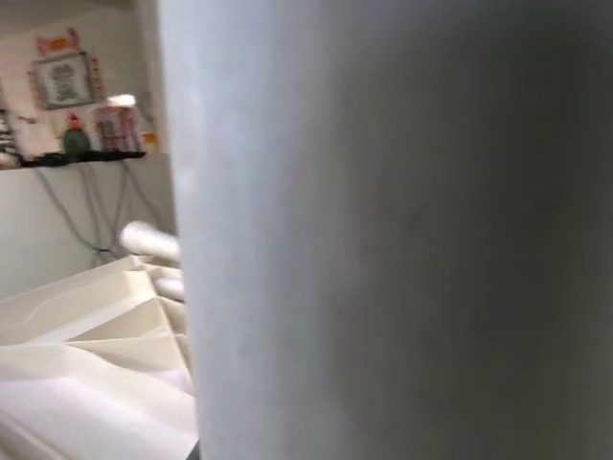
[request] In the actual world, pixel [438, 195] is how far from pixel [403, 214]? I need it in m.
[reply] 0.006 metres
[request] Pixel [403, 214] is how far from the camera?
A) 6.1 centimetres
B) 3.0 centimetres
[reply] A)
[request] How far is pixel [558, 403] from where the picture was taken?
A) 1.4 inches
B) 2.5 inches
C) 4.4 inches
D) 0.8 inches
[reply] B)
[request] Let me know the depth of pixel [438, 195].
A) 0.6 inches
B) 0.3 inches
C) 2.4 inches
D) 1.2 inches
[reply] C)
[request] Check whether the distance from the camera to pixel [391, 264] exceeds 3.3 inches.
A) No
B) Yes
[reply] A)
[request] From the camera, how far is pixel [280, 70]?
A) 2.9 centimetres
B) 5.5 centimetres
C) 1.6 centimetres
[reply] B)
